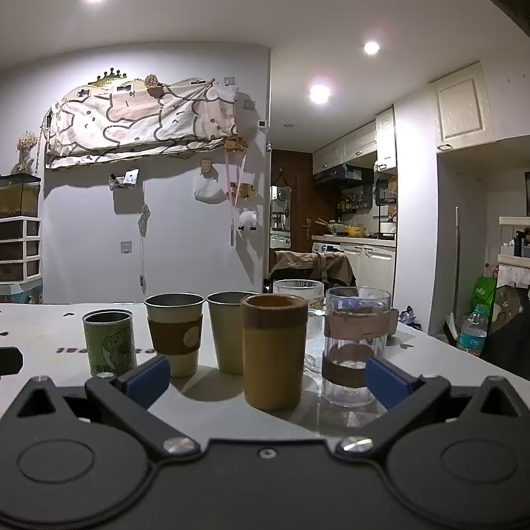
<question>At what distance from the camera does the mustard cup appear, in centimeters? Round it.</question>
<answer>30</answer>
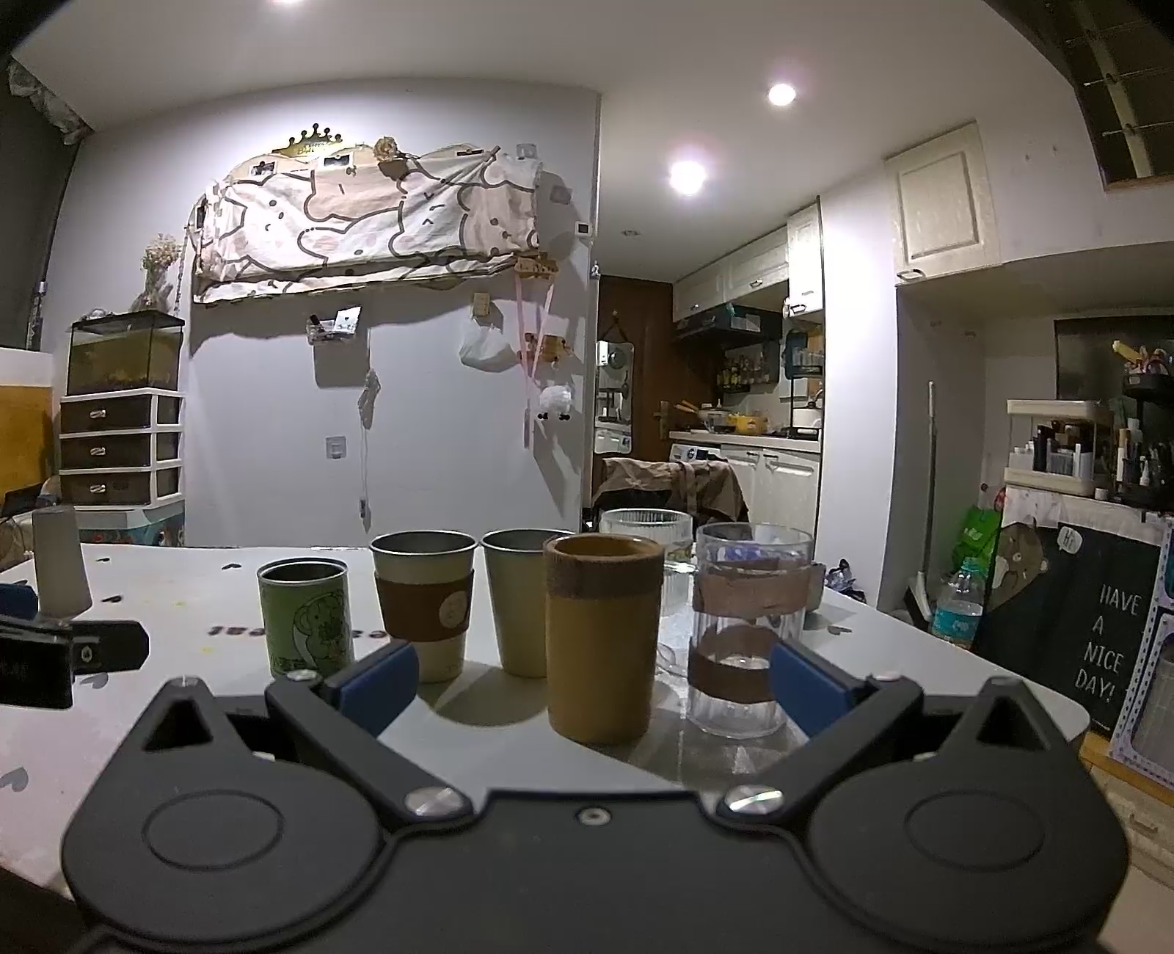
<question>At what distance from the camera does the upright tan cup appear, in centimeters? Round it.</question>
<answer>29</answer>
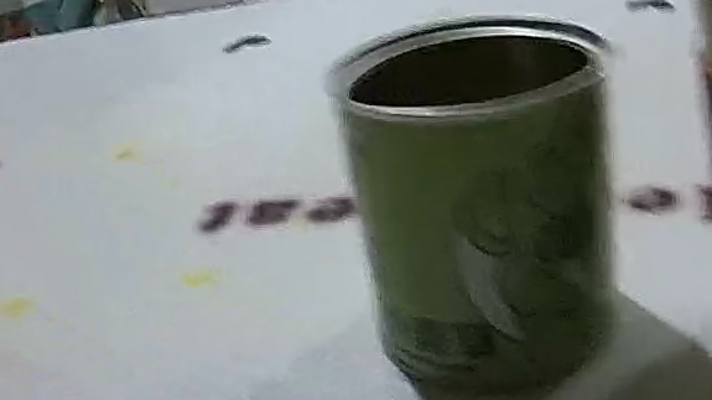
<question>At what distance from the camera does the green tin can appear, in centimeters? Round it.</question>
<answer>21</answer>
